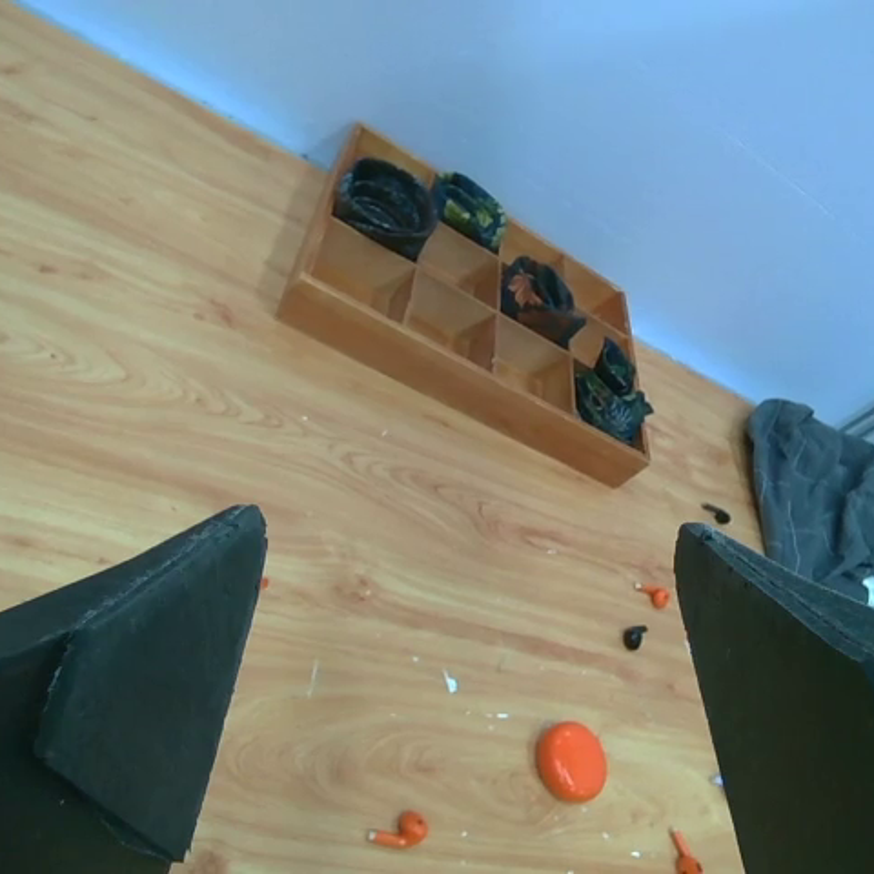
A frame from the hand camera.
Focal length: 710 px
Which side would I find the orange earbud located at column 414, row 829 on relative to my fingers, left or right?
Left.
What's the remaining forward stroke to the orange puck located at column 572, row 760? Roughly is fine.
Roughly 5 centimeters.
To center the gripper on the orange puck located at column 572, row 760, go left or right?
Right.
